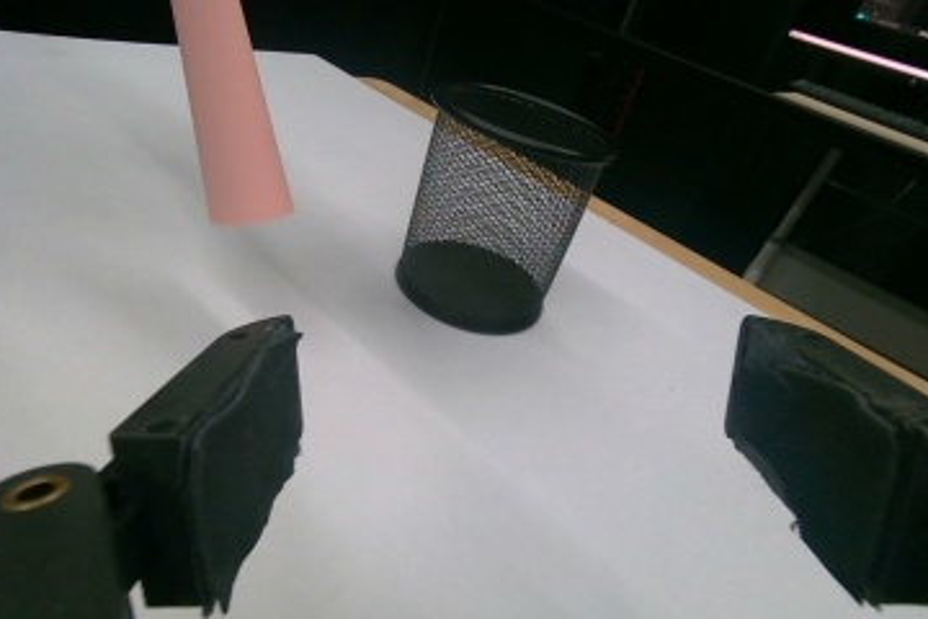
Which has fewer pixel columns between it and the image's left edge: the cup or the pink handle?
the pink handle
After a left-right flip of the picture, where would the cup sit relative to the pink handle: right or left?
left
